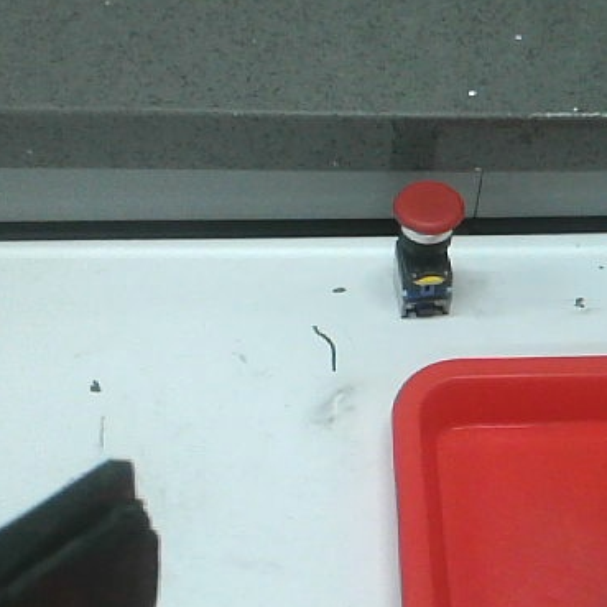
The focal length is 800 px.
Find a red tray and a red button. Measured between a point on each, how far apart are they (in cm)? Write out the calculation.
Red tray: pixel (535, 466), depth ≈ 41.5 cm
Red button: pixel (428, 208), depth ≈ 42.9 cm
Difference across the image ≈ 14.6 cm
Depth difference = 42.9 - 41.5 = 1.4 cm
Total distance = √(difference across the image² + depth difference²) = √(14.6² + 1.4²) = 14.7 cm
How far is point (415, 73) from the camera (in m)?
0.472
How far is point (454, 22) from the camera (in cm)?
51.0
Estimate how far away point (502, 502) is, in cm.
40.1
